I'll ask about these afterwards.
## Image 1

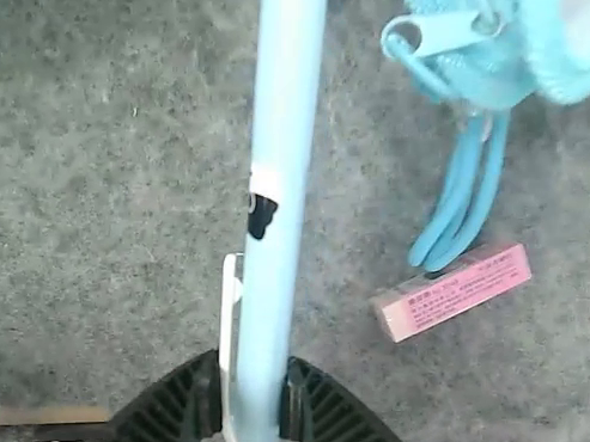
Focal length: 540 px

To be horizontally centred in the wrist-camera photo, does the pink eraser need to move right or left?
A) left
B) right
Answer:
A
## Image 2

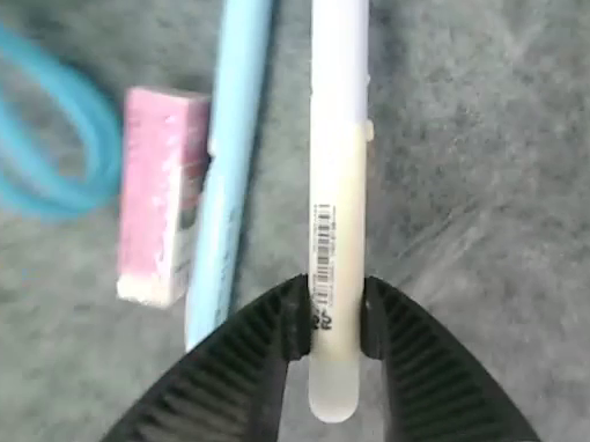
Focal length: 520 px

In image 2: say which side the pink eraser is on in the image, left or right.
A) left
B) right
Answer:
A
